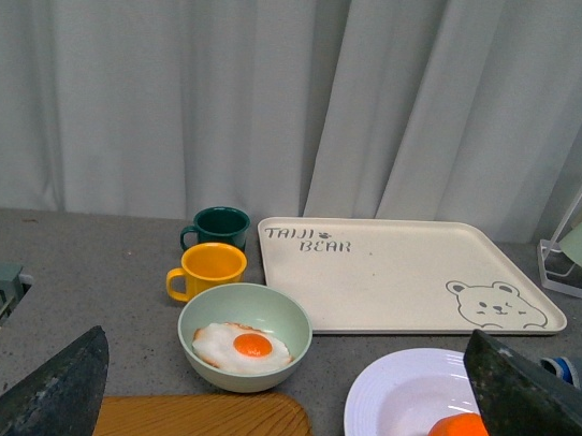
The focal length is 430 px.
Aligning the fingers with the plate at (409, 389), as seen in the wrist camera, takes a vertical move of twenty-five centimetres down.
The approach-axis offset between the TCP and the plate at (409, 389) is twenty-two centimetres.
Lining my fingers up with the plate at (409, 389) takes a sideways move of fifteen centimetres to the right.
